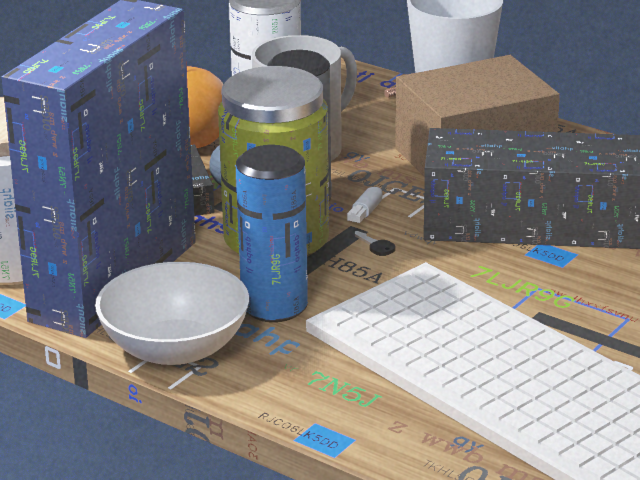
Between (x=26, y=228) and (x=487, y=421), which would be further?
(x=26, y=228)

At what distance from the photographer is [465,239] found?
1.603 metres

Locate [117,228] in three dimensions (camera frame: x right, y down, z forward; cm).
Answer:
(-15.8, -0.9, 148.6)

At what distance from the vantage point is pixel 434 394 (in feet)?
4.546

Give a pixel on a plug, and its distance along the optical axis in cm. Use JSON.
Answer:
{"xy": [365, 204], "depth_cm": 163.5}

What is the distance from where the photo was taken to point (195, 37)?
3790mm

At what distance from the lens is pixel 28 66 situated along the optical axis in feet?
4.629

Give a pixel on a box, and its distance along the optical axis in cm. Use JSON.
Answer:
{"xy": [100, 159], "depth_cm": 144.1}

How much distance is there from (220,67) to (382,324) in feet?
7.382

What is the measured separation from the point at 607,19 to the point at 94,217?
8.342 feet

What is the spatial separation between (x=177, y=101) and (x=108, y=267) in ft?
0.485

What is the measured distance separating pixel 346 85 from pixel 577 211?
11.88 inches

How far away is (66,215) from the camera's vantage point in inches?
56.31

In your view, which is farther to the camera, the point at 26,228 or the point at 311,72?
the point at 311,72

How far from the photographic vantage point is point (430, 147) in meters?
1.604

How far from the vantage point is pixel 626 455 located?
1.310 meters

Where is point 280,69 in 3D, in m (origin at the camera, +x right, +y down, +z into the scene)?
(-0.033, -0.141, 1.569)

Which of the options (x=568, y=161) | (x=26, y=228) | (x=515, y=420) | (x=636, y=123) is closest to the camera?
(x=515, y=420)

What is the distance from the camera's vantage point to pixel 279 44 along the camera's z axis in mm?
1745
